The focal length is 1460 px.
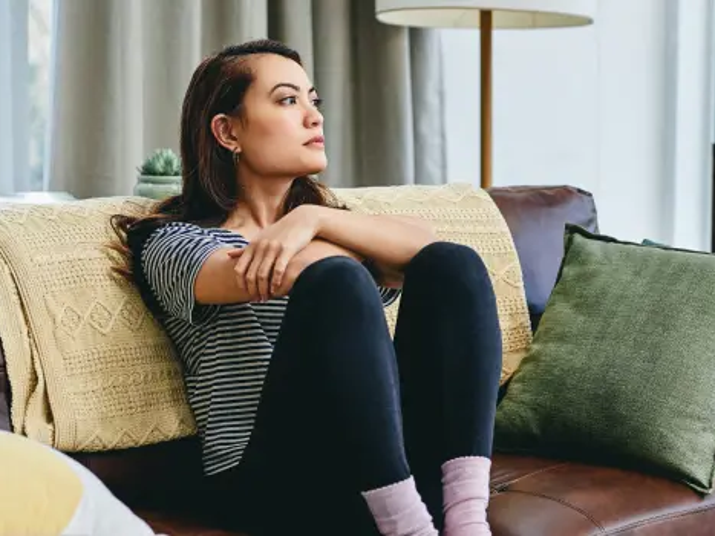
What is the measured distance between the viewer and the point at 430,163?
352 cm

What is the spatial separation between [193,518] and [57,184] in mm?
1256

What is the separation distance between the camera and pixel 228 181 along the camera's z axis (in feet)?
7.47

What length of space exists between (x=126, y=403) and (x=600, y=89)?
232 cm

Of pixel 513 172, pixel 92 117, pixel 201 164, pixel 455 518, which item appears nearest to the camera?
pixel 455 518

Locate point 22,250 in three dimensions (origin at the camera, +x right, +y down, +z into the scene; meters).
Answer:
(-0.47, -0.02, 2.10)

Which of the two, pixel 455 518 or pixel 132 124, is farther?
pixel 132 124

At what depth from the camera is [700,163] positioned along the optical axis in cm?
425

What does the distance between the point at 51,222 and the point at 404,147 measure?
140cm

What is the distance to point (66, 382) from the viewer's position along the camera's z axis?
207 centimetres

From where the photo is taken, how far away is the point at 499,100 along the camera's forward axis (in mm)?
3872

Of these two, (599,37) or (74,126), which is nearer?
(74,126)

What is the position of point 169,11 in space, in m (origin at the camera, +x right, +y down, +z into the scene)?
(-0.40, -0.55, 3.13)

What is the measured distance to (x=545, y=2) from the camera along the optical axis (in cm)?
303

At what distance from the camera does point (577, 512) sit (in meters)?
2.02

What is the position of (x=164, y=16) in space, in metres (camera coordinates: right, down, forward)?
(-0.41, -0.54, 3.14)

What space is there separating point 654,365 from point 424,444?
44cm

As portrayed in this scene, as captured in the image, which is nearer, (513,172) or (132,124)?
(132,124)

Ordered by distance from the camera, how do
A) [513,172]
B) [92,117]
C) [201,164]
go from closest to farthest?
[201,164] < [92,117] < [513,172]

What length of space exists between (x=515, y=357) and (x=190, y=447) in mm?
610

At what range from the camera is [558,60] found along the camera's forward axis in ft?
13.0

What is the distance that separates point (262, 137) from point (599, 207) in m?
2.09

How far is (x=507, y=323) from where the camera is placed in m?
2.50
